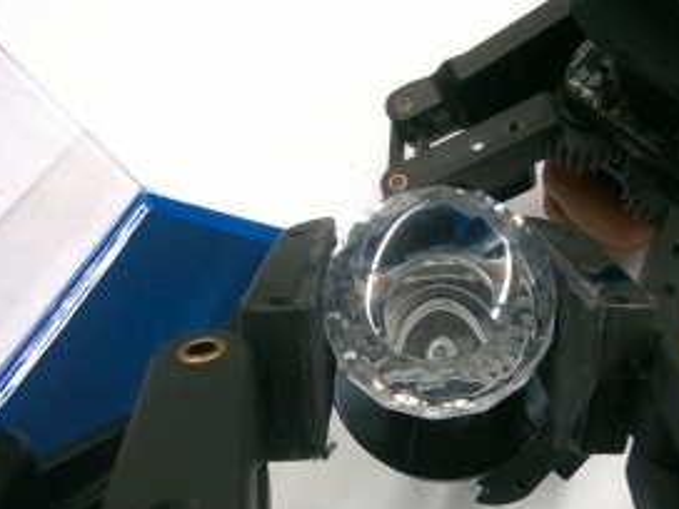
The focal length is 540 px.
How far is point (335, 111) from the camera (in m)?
0.299
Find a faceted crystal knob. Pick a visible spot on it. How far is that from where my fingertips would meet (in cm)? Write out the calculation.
Where the fingertips would meet: at (424, 276), depth: about 10.8 cm
Faceted crystal knob: at (440, 293), depth: about 9.6 cm
Forward = object depth - fingertip depth = 9.6 - 10.8 = -1.2 cm
Right of the fingertips: about 0.2 cm
Down from the fingertips: about 0.3 cm
Straight-line distance = sqrt(forward^2 + right^2 + down^2) = sqrt((-1.2)^2 + 0.2^2 + 0.3^2) = 1.3 cm
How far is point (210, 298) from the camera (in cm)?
22.3
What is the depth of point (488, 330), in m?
0.094
